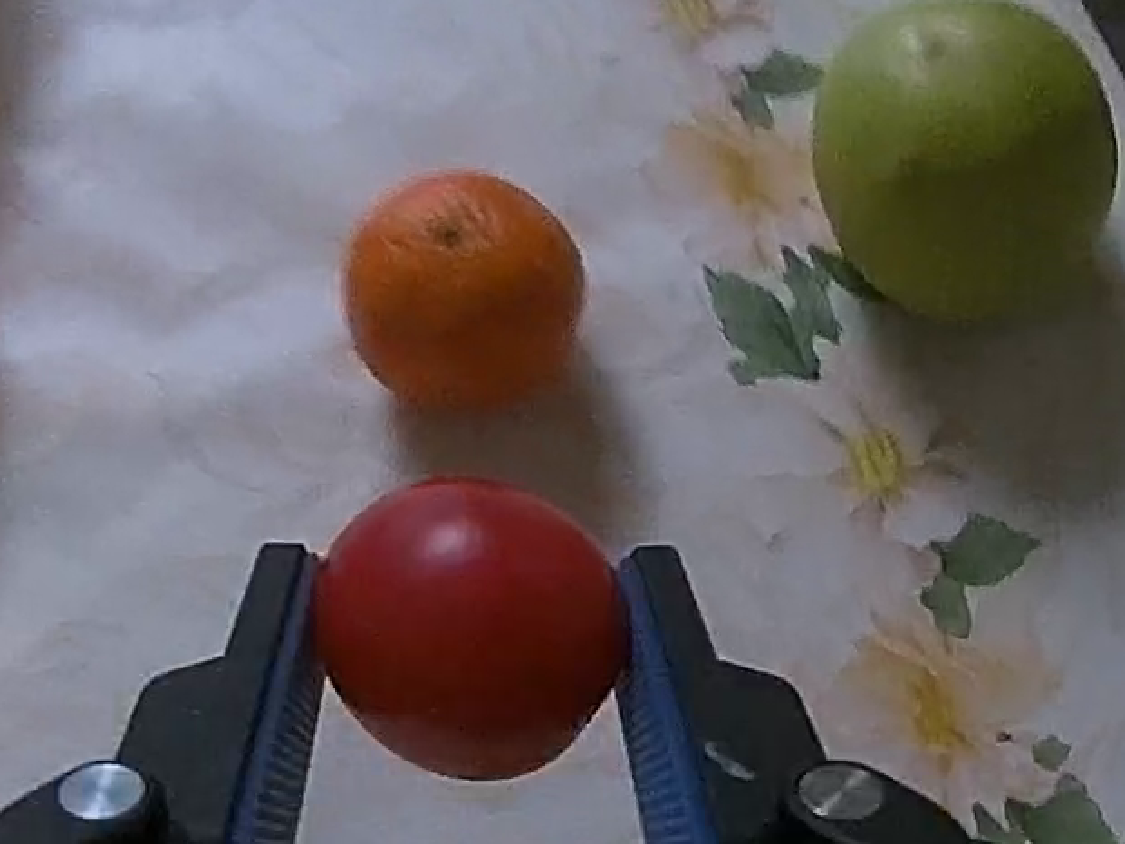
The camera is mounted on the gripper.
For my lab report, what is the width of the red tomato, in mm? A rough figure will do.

~31 mm

